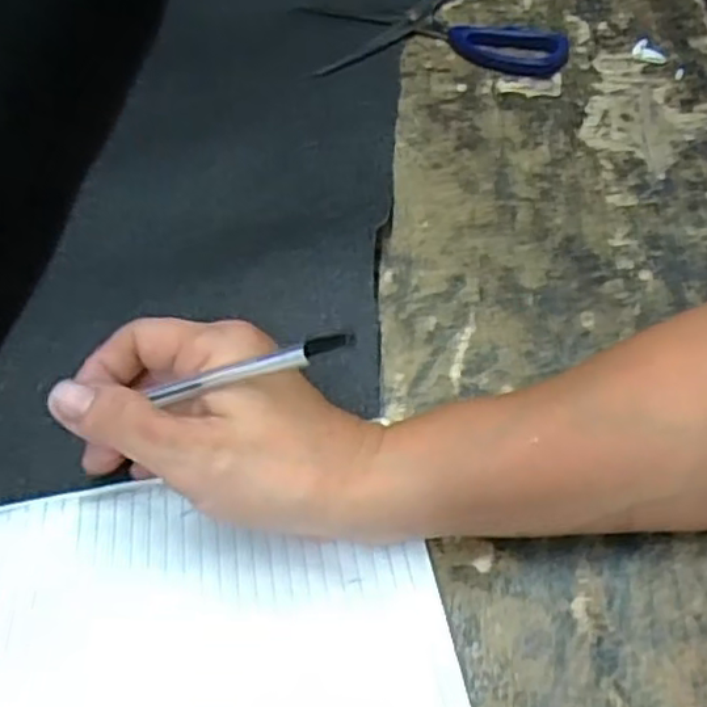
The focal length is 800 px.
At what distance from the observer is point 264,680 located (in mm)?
297

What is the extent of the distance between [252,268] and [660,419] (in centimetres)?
20.8

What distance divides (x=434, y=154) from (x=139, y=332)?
21.8cm

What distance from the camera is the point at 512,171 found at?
1.427ft

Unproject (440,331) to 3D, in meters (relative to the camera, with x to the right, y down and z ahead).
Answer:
(0.042, -0.012, 0.382)

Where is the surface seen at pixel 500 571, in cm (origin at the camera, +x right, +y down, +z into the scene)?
(5.8, 8.2, 31.6)

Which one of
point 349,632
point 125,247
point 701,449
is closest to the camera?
point 701,449

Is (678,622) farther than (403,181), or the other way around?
(403,181)

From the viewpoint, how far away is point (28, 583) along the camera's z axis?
0.316m

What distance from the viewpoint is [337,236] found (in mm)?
393

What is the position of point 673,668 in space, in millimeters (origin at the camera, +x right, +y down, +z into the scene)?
(113, 109, 286)

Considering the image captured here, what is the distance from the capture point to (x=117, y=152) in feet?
1.595

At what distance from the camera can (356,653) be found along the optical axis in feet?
0.986

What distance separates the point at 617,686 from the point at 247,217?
0.928ft

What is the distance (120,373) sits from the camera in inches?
12.22

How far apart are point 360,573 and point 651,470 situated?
0.114 metres

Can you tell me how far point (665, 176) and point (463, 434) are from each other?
226mm

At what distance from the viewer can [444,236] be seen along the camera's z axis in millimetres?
415

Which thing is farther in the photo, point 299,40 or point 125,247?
point 299,40

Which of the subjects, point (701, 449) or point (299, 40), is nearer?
point (701, 449)

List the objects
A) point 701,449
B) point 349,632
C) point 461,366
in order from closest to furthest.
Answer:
1. point 701,449
2. point 349,632
3. point 461,366

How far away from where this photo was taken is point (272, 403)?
0.937 feet

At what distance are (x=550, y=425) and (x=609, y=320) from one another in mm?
109
